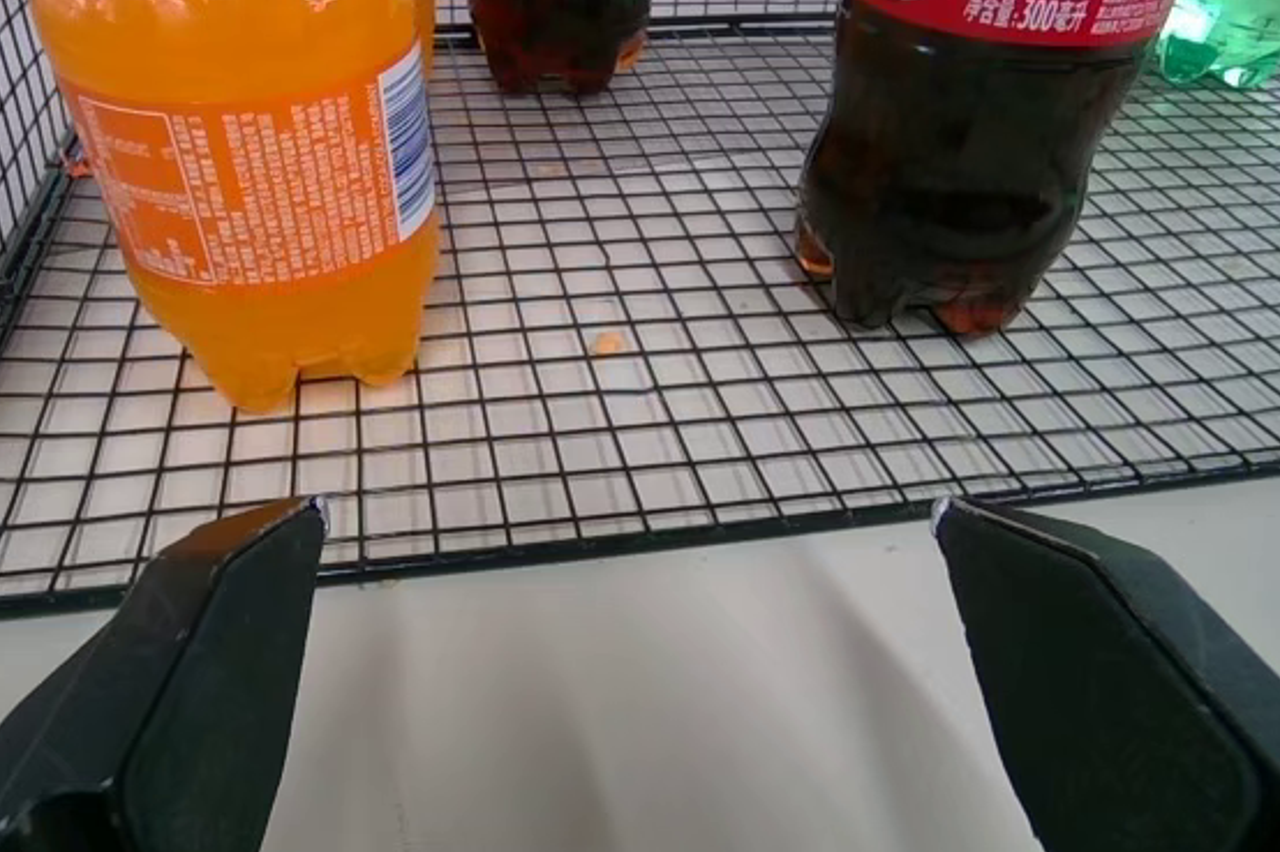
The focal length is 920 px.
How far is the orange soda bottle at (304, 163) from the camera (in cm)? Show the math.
Physical size: about 6.1 cm
Edges: (90, 171), (432, 159)
Apparent size = sqrt((432 - 90)^2 + (171 - 159)^2) = 342 px
Depth = focal length * physical size / apparent size = 920 * 6.1 / 342 = 16.4 cm
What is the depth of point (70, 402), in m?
0.196
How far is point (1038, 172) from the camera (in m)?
0.186
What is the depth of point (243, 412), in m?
0.196
